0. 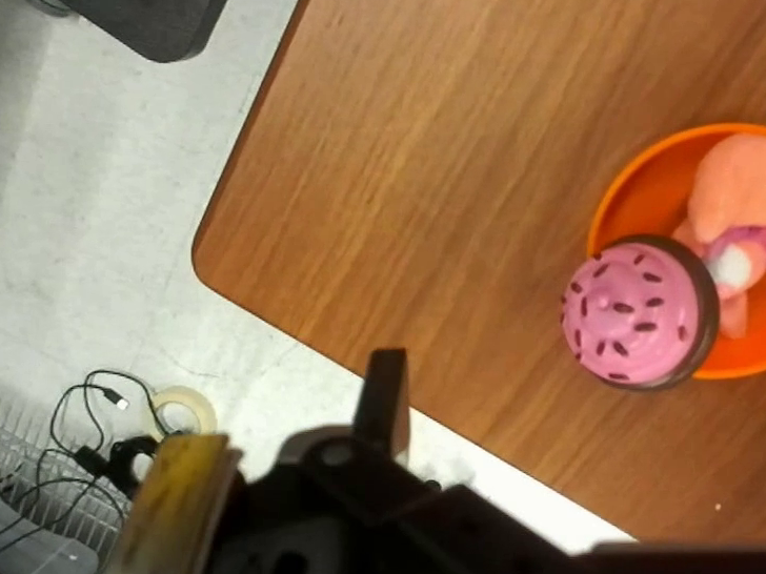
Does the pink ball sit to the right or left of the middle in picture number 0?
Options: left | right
right
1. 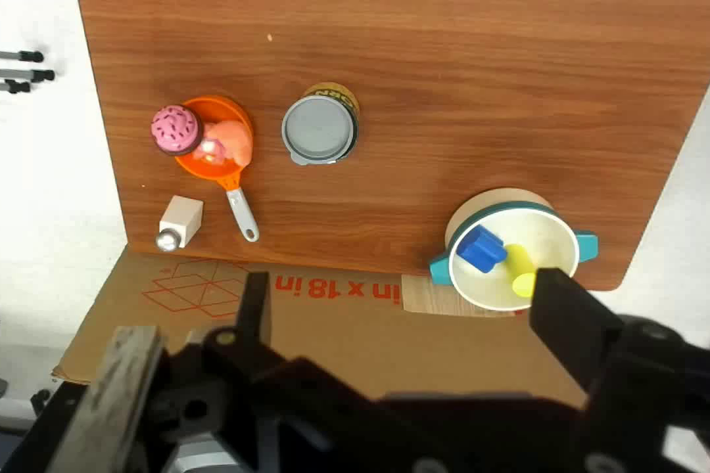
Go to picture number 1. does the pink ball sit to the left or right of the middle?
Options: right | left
left
